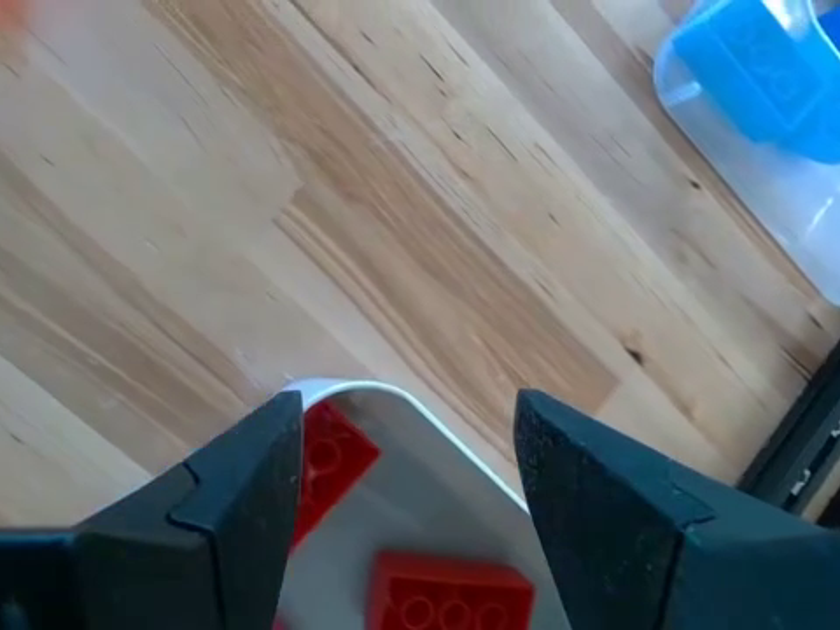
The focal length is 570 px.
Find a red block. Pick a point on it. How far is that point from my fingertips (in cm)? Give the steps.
Where the fingertips would meet: pixel (415, 414), depth ≈ 10.9 cm
Red block: pixel (433, 594), depth ≈ 23.3 cm
Ahead = object depth - fingertip depth = 23.3 - 10.9 = 12.4 cm
Right of the fingertips ≈ 1.9 cm
Down from the fingertips ≈ 9.5 cm
Total distance = √(ahead² + right² + down²) = √(12.4² + 1.9² + 9.5²) = 15.7 cm
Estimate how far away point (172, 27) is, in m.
0.223
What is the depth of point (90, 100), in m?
0.216
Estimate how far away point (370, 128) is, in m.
0.242
